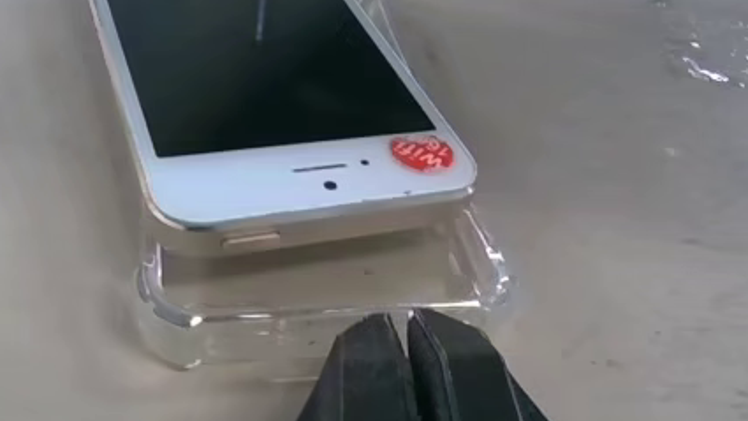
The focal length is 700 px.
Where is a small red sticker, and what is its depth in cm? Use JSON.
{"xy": [425, 152], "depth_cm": 12.1}
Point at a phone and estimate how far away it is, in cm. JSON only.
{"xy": [284, 131], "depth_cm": 12.0}
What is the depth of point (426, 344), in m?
0.085
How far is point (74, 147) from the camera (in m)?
0.129
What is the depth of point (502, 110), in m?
0.160
